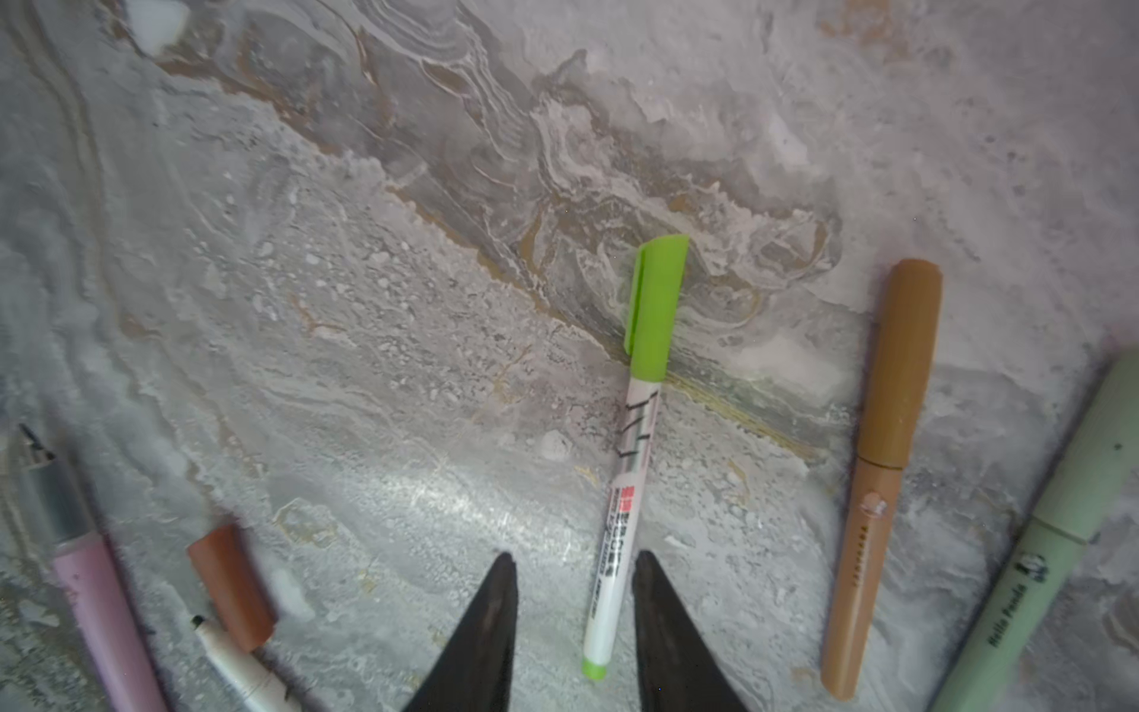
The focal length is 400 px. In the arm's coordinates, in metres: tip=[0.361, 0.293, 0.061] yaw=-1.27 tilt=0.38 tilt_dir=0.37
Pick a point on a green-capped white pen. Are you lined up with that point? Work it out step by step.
Green-capped white pen: pixel (632, 469)
Where the gripper would land: (575, 493)
Error right in the image ~ 0.019 m
Error up in the image ~ 0.009 m
Image right, in the arm's axes = (cos(yaw), sin(yaw)) = (cos(-1.27), sin(-1.27)) = (0.296, -0.955)
Image up, in the arm's axes = (-sin(yaw), cos(yaw)) = (0.955, 0.296)
Move = error right * image right + error up * image up = 0.019 * (0.296, -0.955) + 0.009 * (0.955, 0.296) = (0.014, -0.015) m
Target = tip + move = (0.361, 0.293) + (0.014, -0.015) = (0.375, 0.278) m
Distance to move = sqrt(0.014**2 + (-0.015)**2) = 0.021 m
Lined up (within 0.02 m)? 0.021 >= 0.02, so no
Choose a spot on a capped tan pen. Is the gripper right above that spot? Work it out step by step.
Capped tan pen: pixel (878, 481)
Where the gripper would land: (575, 493)
Error right in the image ~ 0.094 m
Error up in the image ~ 0.010 m
Image right, in the arm's axes = (cos(yaw), sin(yaw)) = (cos(-1.27), sin(-1.27)) = (0.296, -0.955)
Image up, in the arm's axes = (-sin(yaw), cos(yaw)) = (0.955, 0.296)
Move = error right * image right + error up * image up = 0.094 * (0.296, -0.955) + 0.010 * (0.955, 0.296) = (0.037, -0.087) m
Target = tip + move = (0.361, 0.293) + (0.037, -0.087) = (0.398, 0.206) m
Distance to move = sqrt(0.037**2 + (-0.087)**2) = 0.095 m
Lined up (within 0.02 m)? 0.095 >= 0.02, so no
